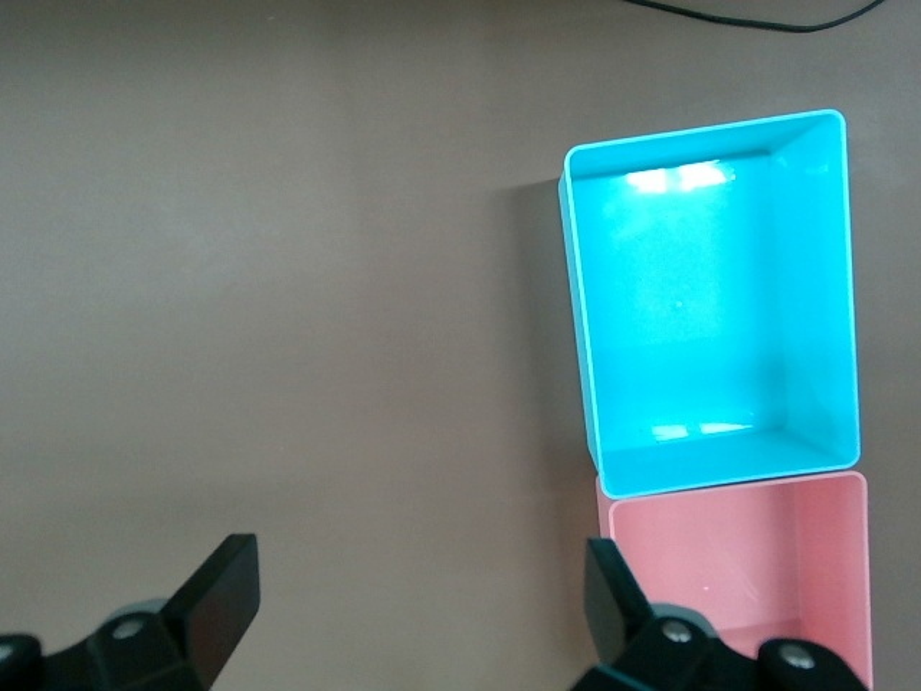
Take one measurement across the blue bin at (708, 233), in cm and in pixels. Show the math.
True size ≈ 31.3 cm
Opposite edges: (698, 128), (739, 481)
Apparent size = sqrt((739 - 698)^2 + (481 - 128)^2) = 355 px
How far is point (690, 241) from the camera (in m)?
0.570
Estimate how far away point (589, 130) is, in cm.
55.6
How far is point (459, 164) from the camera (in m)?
0.562
